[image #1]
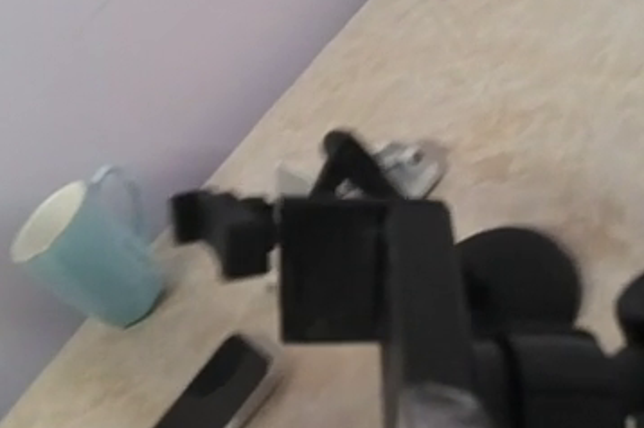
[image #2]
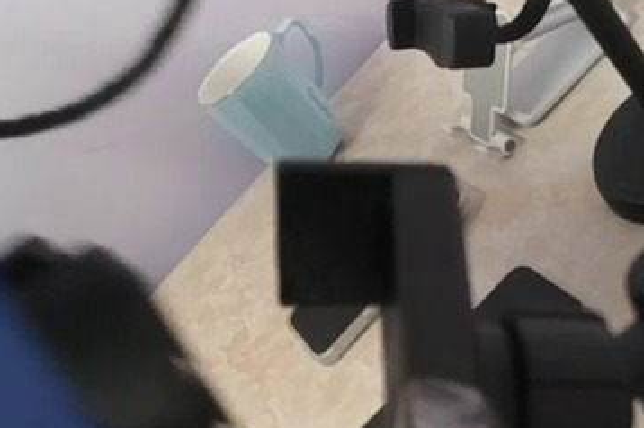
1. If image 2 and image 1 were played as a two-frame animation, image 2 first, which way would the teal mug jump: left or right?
left
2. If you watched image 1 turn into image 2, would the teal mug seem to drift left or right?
right
